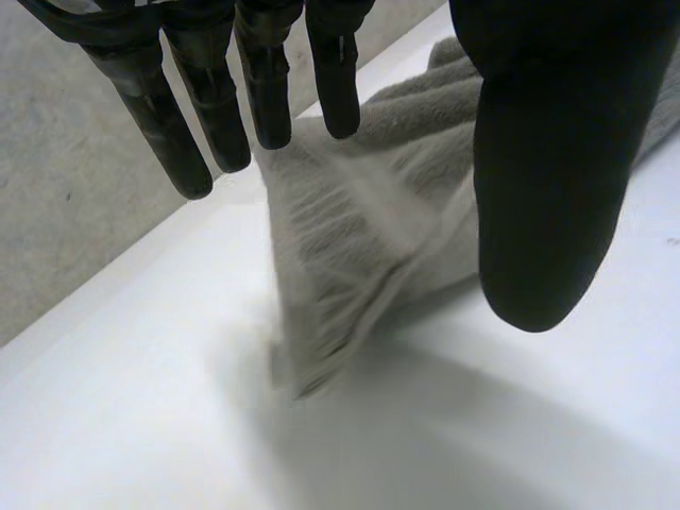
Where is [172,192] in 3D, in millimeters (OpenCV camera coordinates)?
(-252, -98, 622)

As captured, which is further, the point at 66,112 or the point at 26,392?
the point at 66,112

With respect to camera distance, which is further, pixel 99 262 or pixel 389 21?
pixel 389 21

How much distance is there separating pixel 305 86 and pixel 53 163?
0.40 m

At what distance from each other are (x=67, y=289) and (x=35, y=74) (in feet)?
0.90

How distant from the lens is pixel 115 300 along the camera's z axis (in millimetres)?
472

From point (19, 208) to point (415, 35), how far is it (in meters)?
0.70

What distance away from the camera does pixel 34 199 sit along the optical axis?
529mm

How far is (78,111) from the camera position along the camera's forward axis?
0.54 metres

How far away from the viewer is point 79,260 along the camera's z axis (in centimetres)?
56.8

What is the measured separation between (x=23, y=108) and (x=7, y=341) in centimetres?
29.6

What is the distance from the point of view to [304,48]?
70.3 centimetres

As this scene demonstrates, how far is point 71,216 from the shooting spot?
555 millimetres

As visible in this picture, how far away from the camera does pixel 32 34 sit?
500 mm

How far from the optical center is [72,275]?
56.7 cm

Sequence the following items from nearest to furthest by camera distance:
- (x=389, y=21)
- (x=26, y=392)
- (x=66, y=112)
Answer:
(x=26, y=392)
(x=66, y=112)
(x=389, y=21)

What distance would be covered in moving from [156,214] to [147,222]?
0.72 inches

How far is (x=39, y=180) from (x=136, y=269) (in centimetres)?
17.4

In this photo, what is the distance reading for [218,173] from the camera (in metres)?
0.65

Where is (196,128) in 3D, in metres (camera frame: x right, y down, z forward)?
(-0.218, -0.196, 0.624)

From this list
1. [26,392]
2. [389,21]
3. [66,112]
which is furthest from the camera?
[389,21]

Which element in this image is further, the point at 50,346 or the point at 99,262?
the point at 99,262

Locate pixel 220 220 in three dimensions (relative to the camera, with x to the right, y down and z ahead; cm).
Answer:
(-15.0, -4.7, 51.8)
